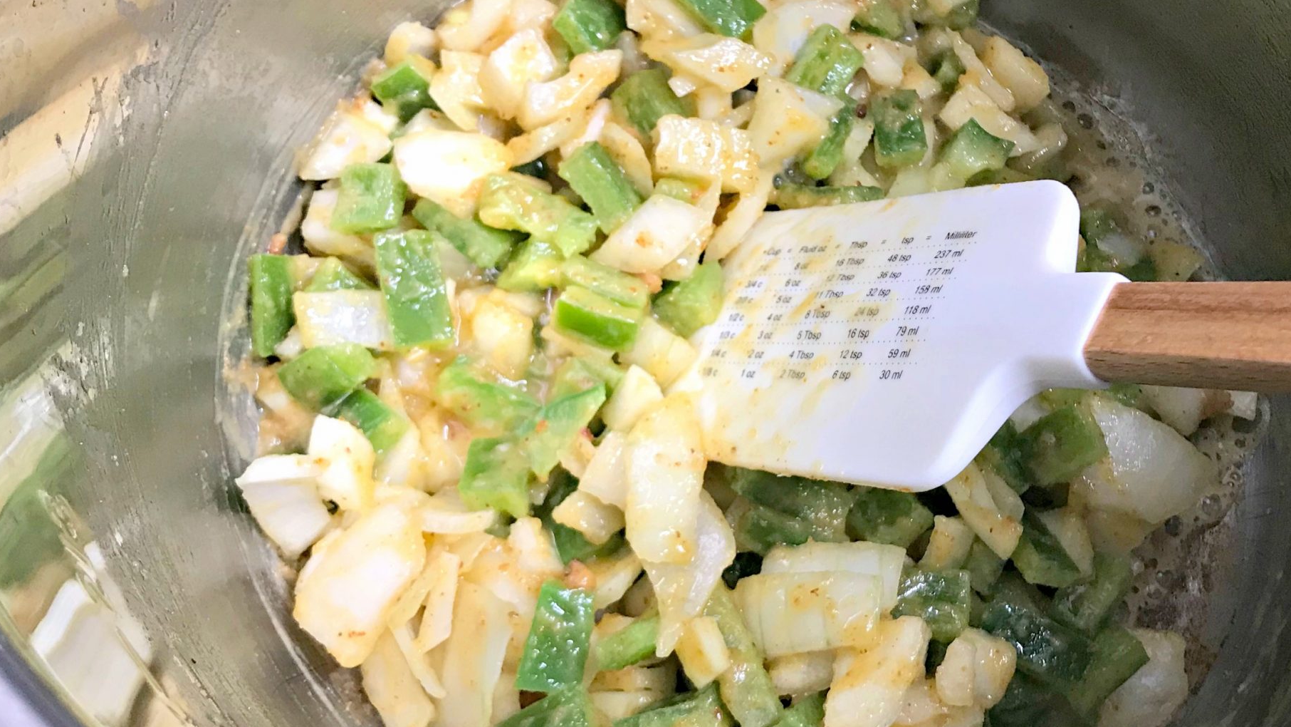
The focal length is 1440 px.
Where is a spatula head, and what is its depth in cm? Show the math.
Position in the image: (895, 331)
Opposite edges: (698, 403), (1117, 276)
Size in pixels = √((1117 − 698)² + (403 − 276)²) = 438 px
Physical size ≈ 8.0 cm
Depth = focal length × physical size ÷ size in pixels = 1440 × 8.0 ÷ 438 = 26.3 cm
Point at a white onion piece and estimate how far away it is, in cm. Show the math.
Position in the image: (1143, 466)
Opposite edges: (1086, 405), (1198, 500)
Size in pixels = √((1198 − 1086)² + (500 − 405)²) = 147 px
Physical size ≈ 3.1 cm
Depth = focal length × physical size ÷ size in pixels = 1440 × 3.1 ÷ 147 = 30.4 cm
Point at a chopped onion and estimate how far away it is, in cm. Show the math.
Position in the image: (357, 581)
Opposite edges: (322, 646), (401, 506)
Size in pixels = √((401 − 322)² + (646 − 506)²) = 161 px
Physical size ≈ 3.0 cm
Depth = focal length × physical size ÷ size in pixels = 1440 × 3.0 ÷ 161 = 26.8 cm
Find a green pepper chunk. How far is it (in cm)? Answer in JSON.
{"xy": [743, 668], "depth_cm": 26.8}
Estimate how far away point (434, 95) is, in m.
0.31
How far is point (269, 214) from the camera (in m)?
0.31
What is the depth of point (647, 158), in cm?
30.9
